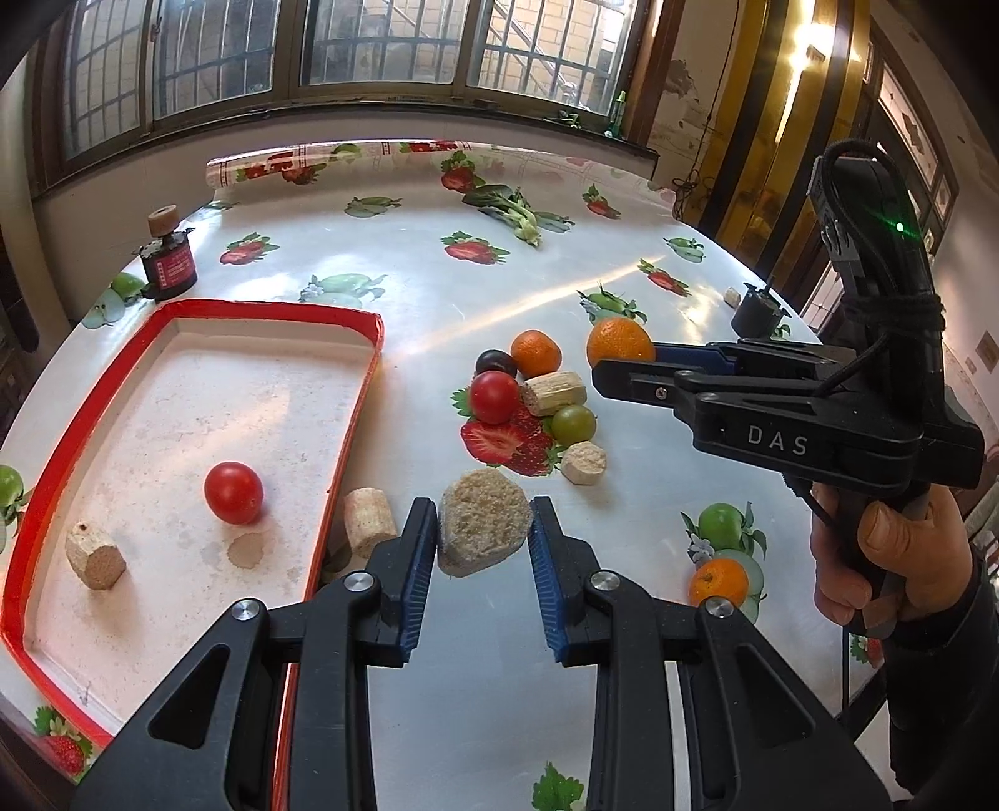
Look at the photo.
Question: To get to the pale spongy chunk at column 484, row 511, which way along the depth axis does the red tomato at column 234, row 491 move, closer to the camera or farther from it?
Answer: Closer

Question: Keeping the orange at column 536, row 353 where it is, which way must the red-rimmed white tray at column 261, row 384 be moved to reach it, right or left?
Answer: Right

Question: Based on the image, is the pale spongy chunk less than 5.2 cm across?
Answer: Yep

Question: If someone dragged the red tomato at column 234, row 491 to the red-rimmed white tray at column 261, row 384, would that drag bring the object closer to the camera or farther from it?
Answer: Farther

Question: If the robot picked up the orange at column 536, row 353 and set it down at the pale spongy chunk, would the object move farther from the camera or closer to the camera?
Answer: Closer

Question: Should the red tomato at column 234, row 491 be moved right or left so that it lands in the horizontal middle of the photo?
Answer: Right

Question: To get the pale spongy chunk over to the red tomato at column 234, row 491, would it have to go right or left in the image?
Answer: Left

